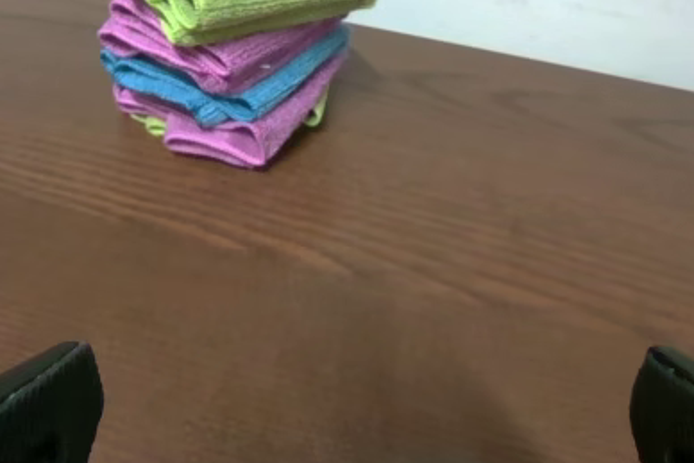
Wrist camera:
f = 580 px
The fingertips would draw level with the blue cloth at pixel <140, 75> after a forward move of 285 millimetres.
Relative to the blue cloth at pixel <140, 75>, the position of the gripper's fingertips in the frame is lower.
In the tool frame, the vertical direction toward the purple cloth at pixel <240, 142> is down.
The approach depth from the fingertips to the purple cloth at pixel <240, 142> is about 275 millimetres.
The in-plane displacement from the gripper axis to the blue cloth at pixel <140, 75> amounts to 141 millimetres left and 36 millimetres down.
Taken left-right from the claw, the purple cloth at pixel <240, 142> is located 79 millimetres left.
